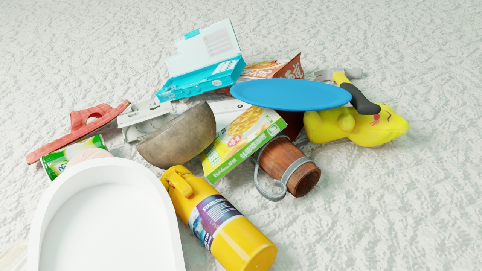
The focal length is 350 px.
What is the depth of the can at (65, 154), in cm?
69.2
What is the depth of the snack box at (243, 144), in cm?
65.1
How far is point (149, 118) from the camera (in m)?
0.736
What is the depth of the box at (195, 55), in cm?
84.6
